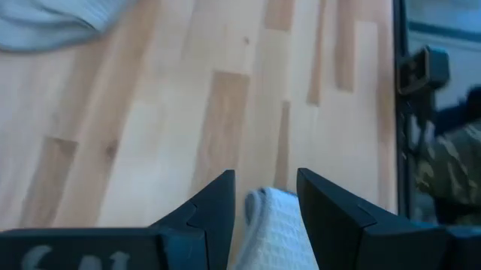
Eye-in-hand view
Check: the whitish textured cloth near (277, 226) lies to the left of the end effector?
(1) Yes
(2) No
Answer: 2
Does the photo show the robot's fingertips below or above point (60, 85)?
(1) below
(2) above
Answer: 1
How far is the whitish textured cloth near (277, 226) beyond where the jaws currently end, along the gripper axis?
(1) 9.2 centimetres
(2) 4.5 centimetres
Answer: 2
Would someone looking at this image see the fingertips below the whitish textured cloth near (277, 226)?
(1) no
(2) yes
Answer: 1
